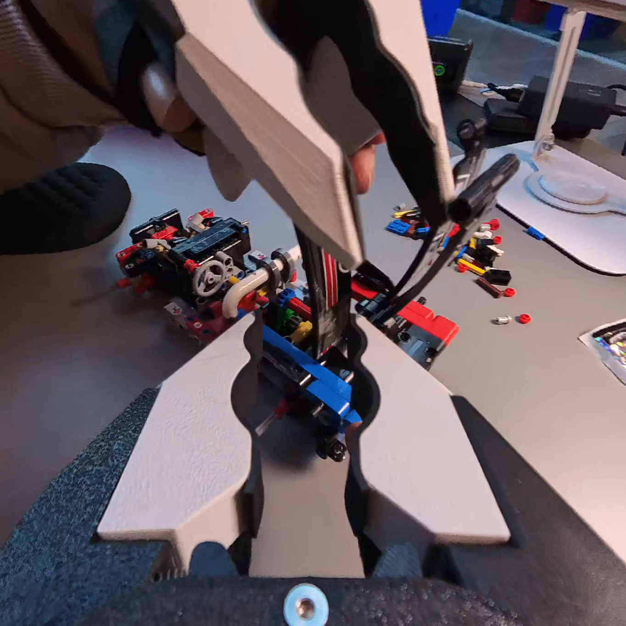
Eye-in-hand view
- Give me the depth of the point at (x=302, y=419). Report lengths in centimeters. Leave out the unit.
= 20.9
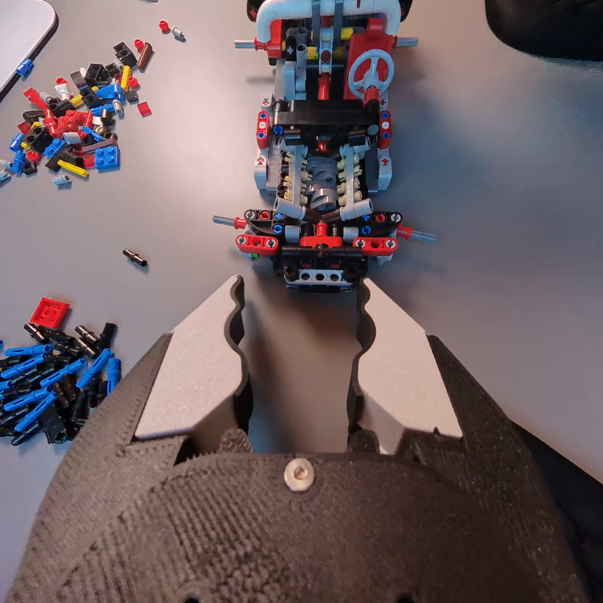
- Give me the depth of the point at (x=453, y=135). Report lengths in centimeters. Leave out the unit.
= 18.4
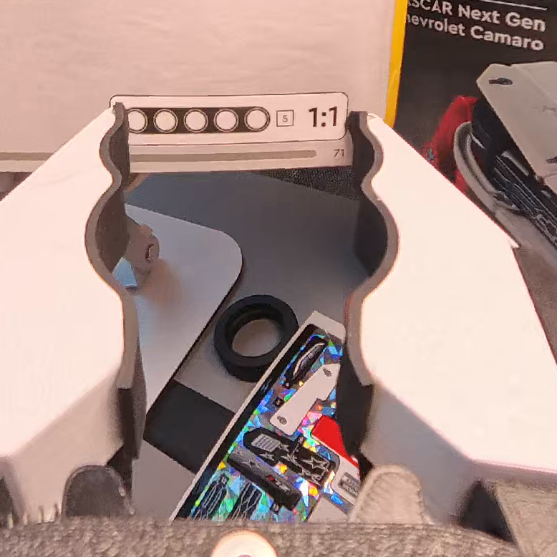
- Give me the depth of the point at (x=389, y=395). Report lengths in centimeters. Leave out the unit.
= 7.4
